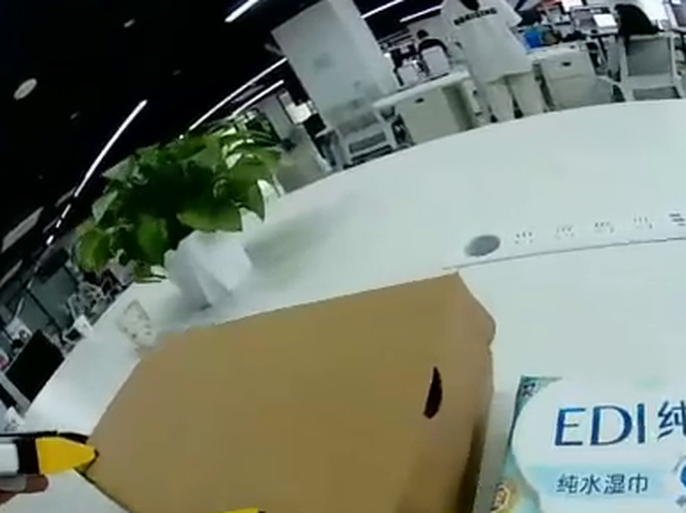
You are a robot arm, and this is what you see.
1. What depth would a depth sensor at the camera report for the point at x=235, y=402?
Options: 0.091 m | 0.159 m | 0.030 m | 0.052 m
0.159 m
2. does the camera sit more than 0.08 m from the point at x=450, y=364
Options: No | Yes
Yes
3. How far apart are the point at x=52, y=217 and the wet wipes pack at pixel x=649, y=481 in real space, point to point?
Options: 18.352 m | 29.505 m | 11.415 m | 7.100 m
7.100 m
